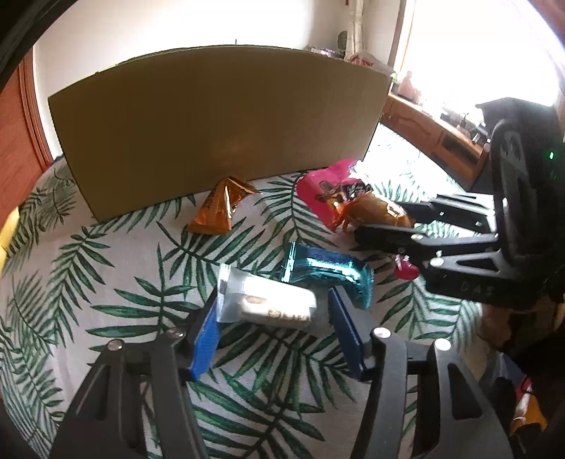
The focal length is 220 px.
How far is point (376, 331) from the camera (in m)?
0.07
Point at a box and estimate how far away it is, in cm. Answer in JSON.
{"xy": [219, 124], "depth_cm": 13.9}
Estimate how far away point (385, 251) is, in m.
0.14
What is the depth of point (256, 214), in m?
0.17
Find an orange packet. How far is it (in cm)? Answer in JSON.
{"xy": [221, 208], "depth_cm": 14.8}
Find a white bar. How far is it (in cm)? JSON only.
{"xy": [268, 302], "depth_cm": 10.4}
